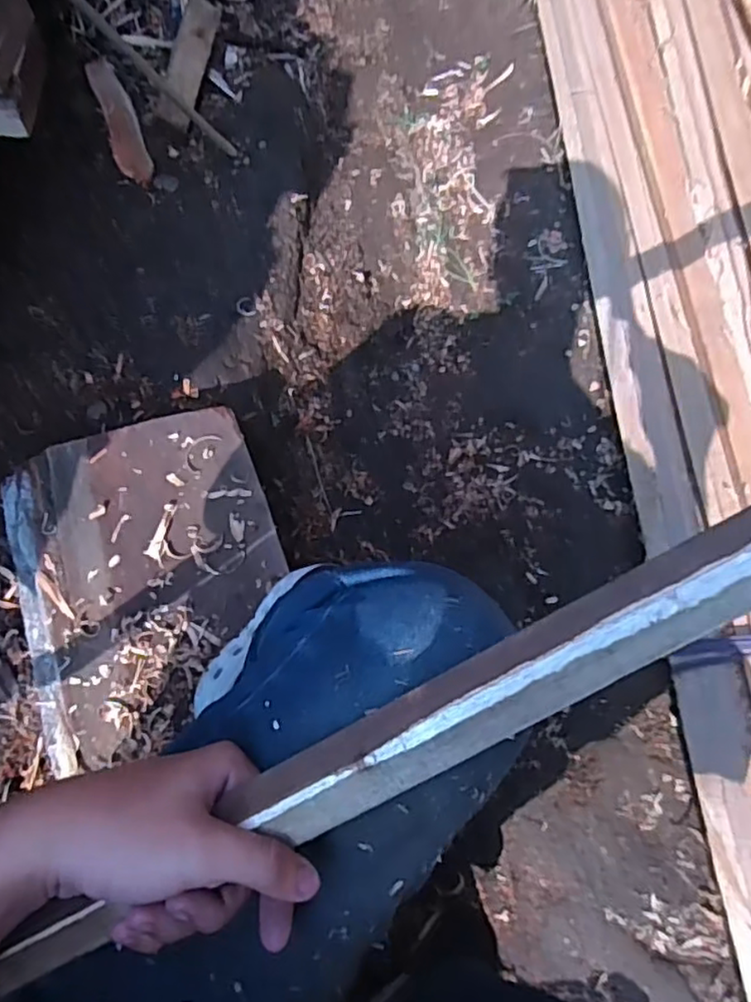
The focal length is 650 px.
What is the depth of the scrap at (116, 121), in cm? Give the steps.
Opposite edges: (97, 58), (142, 185)
Actual span ≈ 22.0 cm
Span in pixels = sqrt((142 - 97)^2 + (185 - 58)^2) = 135 px
Depth = focal length * actual span / span in pixels = 650 * 22.0 / 135 = 105.9 cm
